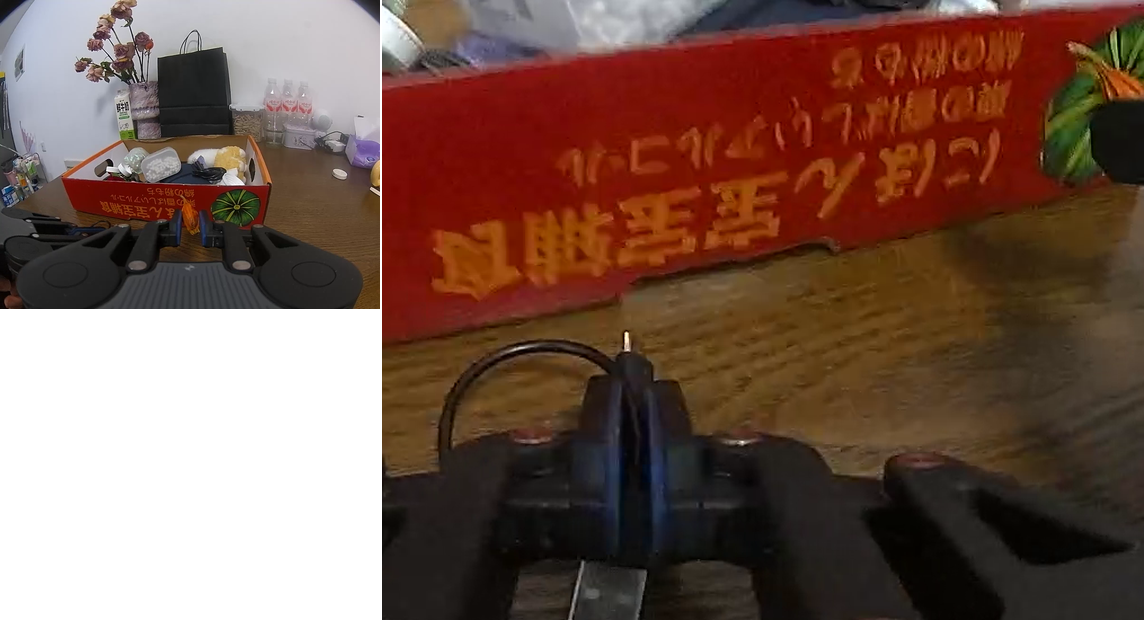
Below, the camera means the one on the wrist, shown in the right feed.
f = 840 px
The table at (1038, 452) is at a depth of 19 centimeters.
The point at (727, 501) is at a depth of 10 centimeters.
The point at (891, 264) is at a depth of 24 centimeters.
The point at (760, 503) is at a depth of 9 centimeters.
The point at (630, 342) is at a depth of 20 centimeters.
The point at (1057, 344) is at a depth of 22 centimeters.
